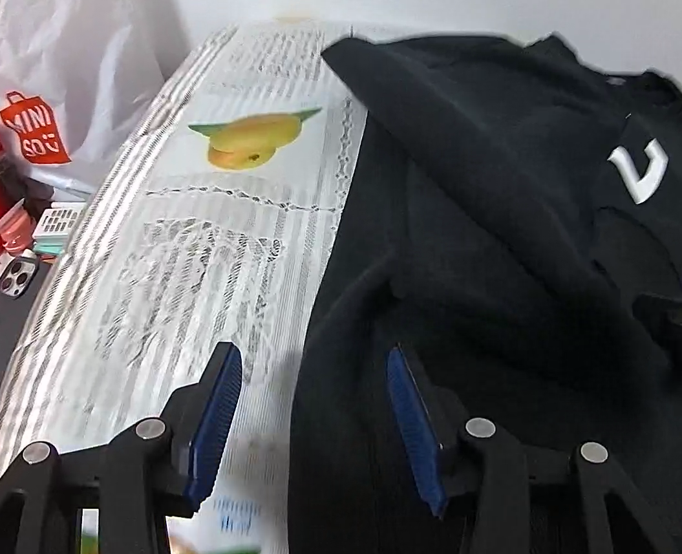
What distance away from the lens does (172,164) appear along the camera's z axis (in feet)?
0.68

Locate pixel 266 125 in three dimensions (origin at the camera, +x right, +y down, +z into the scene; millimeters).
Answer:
(-46, -94, 230)

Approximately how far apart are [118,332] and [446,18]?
41.2cm

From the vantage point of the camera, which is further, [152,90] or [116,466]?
[152,90]

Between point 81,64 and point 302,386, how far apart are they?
0.38 meters

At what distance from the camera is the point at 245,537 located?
0.11 metres

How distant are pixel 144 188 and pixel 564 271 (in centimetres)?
21.2

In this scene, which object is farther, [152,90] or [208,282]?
[152,90]

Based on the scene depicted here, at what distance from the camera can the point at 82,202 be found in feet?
1.28

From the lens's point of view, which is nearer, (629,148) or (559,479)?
(559,479)

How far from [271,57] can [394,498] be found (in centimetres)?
32.1

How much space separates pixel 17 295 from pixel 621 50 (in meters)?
0.69

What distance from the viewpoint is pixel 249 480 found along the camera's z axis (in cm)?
12.2

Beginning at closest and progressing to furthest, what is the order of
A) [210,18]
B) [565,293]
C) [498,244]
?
1. [565,293]
2. [498,244]
3. [210,18]

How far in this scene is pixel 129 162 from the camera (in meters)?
0.21

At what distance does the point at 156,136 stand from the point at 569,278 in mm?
247

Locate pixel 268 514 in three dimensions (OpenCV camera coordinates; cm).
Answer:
(-2.3, 8.1, 11.5)

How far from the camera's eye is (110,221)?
0.606 ft

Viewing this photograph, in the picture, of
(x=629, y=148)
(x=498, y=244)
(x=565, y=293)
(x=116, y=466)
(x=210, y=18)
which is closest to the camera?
(x=116, y=466)

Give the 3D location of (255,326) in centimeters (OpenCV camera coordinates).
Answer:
(-3.4, 2.0, 15.4)

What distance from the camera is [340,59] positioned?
0.703 ft

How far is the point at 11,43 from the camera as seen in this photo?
0.737ft

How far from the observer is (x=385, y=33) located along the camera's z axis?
33.8 centimetres
